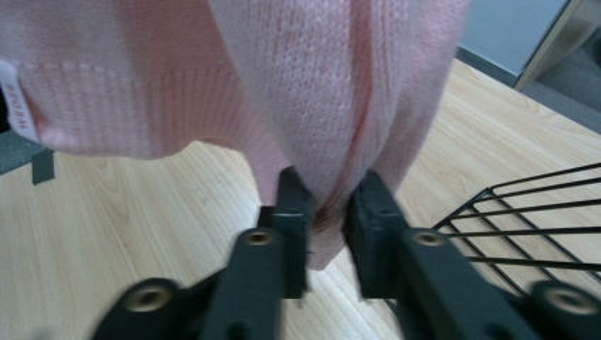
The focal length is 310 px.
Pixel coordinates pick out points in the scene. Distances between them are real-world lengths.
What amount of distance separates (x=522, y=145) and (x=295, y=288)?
37.0 cm

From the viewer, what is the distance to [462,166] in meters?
0.327

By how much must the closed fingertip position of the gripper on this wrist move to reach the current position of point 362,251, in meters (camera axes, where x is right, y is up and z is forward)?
(0.007, -0.014, -0.034)

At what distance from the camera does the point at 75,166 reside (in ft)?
1.121

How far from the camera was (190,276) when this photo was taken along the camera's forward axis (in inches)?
10.38

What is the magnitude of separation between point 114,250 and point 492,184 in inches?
14.64

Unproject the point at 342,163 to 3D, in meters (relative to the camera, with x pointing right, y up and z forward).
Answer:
(0.012, 0.002, 0.086)

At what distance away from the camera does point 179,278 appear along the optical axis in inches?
10.34

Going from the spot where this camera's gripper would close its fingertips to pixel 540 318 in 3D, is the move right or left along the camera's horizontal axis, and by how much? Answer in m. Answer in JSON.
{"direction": "right", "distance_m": 0.033}

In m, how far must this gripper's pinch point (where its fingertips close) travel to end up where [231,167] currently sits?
0.236

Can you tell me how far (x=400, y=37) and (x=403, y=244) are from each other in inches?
1.86

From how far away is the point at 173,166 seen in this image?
1.109ft

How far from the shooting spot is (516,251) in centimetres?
26.9

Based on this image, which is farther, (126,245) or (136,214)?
(136,214)

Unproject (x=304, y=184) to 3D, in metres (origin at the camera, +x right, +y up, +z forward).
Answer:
(0.001, -0.005, 0.092)

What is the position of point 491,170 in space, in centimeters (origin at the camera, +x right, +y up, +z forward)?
(20.2, -0.1, 32.3)

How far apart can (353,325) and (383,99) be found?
214mm

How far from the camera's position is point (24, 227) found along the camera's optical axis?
0.297 meters

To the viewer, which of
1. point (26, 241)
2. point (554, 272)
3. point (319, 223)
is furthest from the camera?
point (26, 241)

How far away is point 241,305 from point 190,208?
273 mm

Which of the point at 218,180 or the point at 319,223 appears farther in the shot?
the point at 218,180

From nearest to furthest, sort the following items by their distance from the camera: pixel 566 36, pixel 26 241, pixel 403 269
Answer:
pixel 403 269
pixel 26 241
pixel 566 36

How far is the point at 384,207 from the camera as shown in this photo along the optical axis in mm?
79

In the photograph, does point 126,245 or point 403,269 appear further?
point 126,245

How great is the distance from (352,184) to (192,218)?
244mm

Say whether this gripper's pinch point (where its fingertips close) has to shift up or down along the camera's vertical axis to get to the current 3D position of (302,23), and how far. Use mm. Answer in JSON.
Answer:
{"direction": "up", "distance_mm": 39}

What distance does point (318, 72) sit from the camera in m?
0.074
